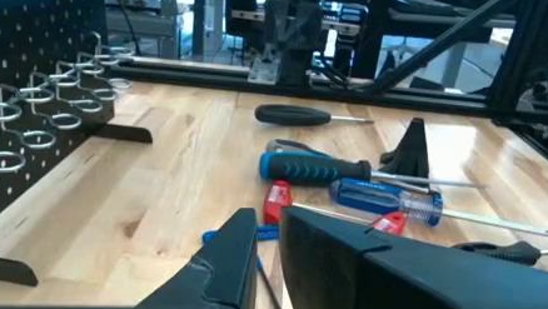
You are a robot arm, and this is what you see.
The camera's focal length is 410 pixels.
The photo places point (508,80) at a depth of 0.719 m.
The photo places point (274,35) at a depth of 0.522 m.
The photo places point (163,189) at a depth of 0.407 m.
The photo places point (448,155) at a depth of 0.568 m.
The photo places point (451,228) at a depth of 0.413 m.
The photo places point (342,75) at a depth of 0.776 m.
